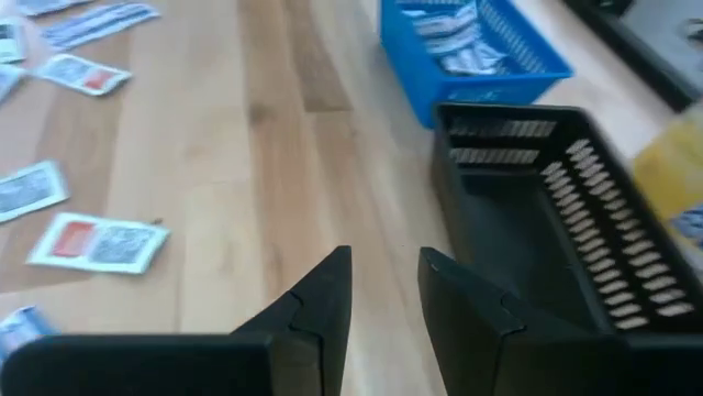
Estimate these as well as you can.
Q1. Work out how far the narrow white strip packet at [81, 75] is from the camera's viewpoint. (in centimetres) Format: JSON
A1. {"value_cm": 26.5}

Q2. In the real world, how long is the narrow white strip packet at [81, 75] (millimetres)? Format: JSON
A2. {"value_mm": 57}

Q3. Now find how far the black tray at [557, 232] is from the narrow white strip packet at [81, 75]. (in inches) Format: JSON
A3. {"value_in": 14.2}

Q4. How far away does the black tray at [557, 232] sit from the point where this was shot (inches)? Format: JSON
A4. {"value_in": 9.4}

